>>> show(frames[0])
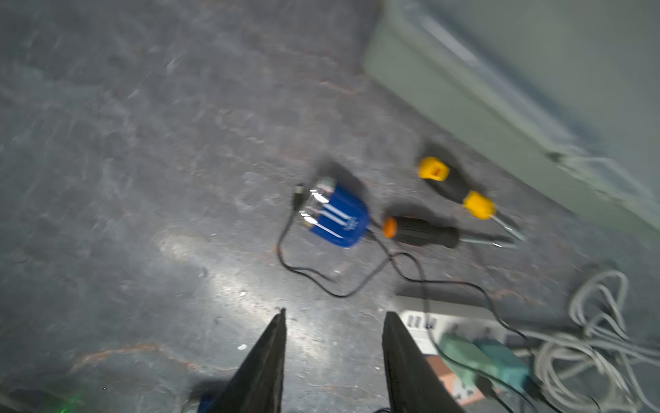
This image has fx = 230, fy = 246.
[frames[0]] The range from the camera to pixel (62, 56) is 19.6 cm.
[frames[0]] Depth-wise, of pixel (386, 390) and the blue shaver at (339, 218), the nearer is the blue shaver at (339, 218).
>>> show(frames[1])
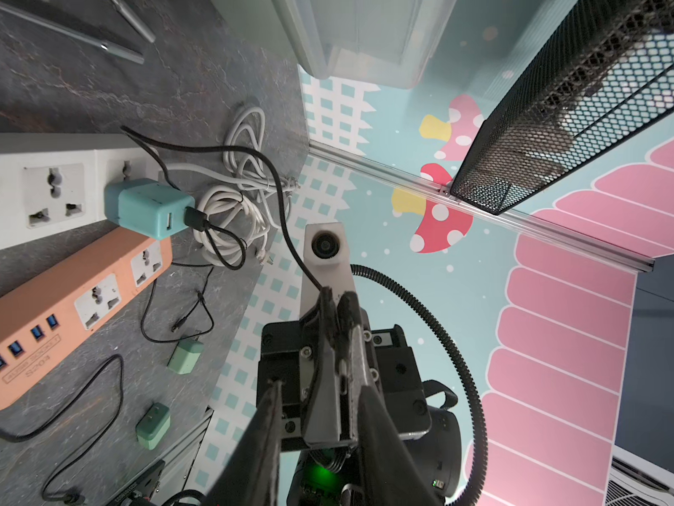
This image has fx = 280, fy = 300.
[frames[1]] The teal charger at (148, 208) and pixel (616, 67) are 35.8 cm apart.
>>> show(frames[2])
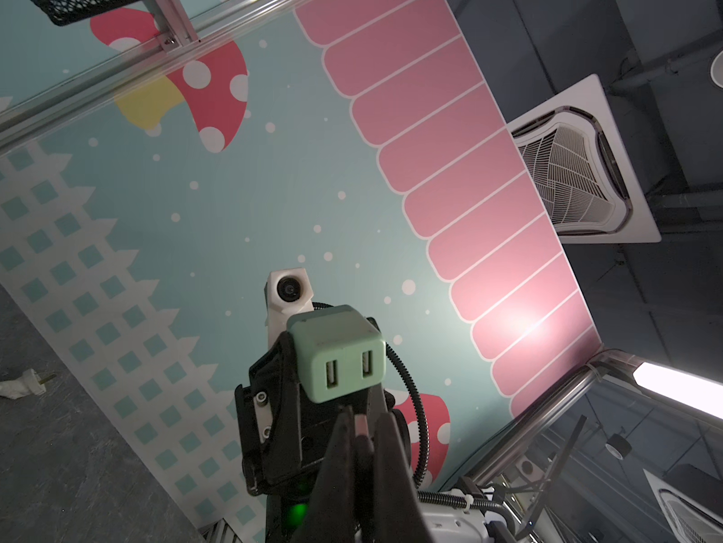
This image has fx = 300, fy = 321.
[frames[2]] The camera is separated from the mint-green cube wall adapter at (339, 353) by 15.1 cm.
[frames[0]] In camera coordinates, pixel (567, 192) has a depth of 25.7 cm.
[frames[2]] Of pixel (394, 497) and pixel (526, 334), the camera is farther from pixel (526, 334).
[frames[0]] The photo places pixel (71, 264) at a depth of 21.6 cm.
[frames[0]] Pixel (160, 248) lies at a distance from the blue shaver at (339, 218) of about 18.1 cm.
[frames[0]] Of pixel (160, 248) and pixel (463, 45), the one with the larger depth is pixel (160, 248).
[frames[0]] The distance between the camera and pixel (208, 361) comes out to 25.2 cm.
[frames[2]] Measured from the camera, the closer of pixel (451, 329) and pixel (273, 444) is pixel (273, 444).
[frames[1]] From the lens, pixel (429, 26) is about 20.4 cm away.
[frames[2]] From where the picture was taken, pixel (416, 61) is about 61.9 cm away.
